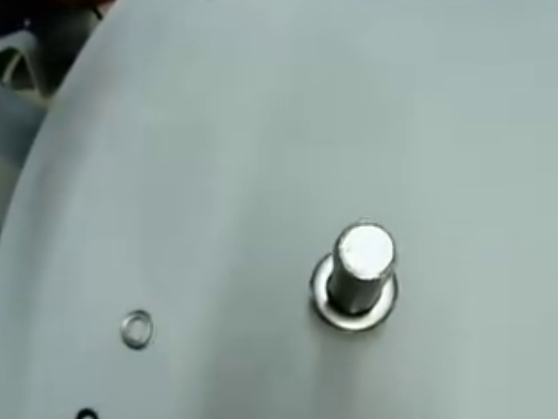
* **the surface at <341, 273> depth (from camera):** 10.6 cm
* **d(the surface at <38, 109>, the surface at <279, 11>):** 19.7 cm
* **the surface at <279, 11> depth (from camera):** 25.9 cm
* **the surface at <38, 109> depth value:** 25.0 cm
* **the surface at <382, 36> distance from the surface at <262, 384>:** 22.8 cm
* **est. distance the surface at <24, 348> to the surface at <220, 6>:** 27.5 cm
* **far object the surface at <24, 348> vs the surface at <382, 36>:** the surface at <382, 36>
* **distance from camera to the surface at <220, 6>:** 27.2 cm
